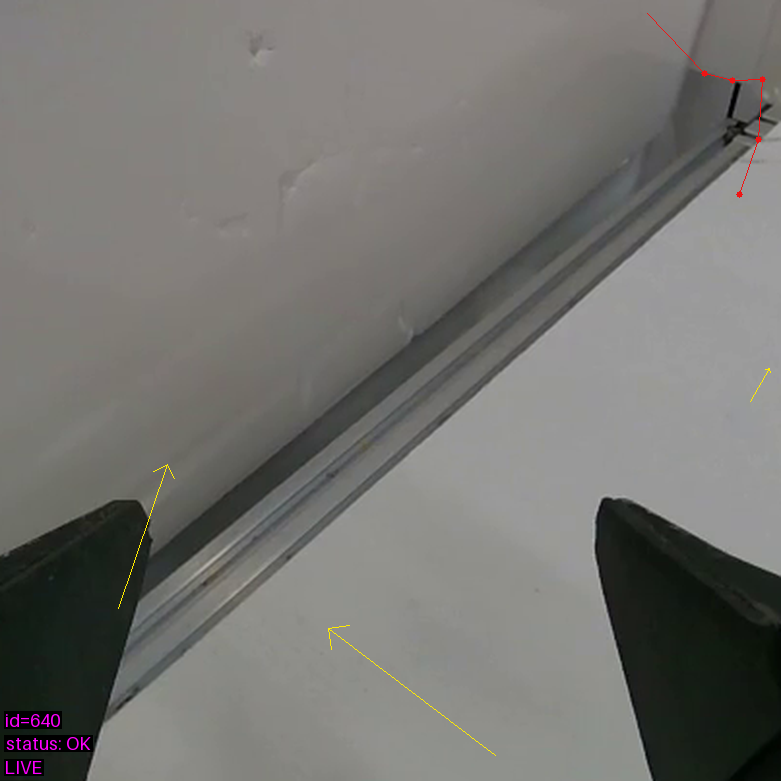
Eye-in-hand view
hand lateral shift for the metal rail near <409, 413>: 14 millimeters to the right
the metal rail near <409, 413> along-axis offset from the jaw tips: 171 millimeters
